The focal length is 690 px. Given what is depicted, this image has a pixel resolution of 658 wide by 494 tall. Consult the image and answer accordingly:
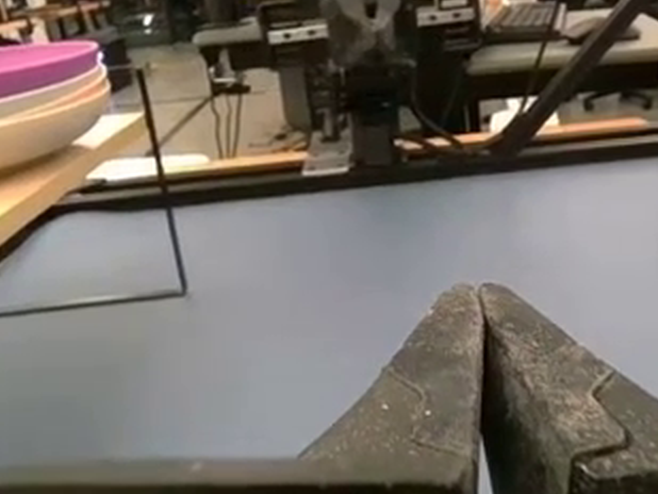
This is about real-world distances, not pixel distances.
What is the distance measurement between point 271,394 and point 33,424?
13.5 centimetres

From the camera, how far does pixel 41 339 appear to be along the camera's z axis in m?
0.52

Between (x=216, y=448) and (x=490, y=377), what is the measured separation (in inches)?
12.06

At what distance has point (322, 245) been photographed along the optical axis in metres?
0.60

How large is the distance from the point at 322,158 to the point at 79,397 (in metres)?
0.41

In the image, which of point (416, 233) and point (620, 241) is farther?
point (416, 233)

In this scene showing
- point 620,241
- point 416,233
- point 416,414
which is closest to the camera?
point 416,414

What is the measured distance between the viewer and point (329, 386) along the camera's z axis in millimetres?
404

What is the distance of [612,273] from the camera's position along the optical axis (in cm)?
47.6

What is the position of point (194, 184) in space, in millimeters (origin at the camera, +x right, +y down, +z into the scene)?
(-140, -68, 762)

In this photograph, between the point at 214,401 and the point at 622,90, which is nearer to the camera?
the point at 214,401

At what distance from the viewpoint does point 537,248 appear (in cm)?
53.8

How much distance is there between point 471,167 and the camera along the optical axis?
72.7 centimetres

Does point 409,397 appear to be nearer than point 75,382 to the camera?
Yes

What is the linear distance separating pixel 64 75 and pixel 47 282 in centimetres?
27.8

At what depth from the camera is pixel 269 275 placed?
1.834 ft

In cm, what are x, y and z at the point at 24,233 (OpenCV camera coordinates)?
(-30.2, -1.6, 73.9)

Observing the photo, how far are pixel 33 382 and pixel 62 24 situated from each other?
500.7 cm

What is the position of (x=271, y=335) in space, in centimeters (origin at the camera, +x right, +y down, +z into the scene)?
(-3.6, 5.8, 47.0)

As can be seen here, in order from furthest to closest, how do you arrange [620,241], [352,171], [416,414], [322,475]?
[352,171]
[620,241]
[416,414]
[322,475]

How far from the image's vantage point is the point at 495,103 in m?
1.02

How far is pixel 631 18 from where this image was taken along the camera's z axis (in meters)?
0.67

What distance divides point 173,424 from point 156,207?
1.307 ft
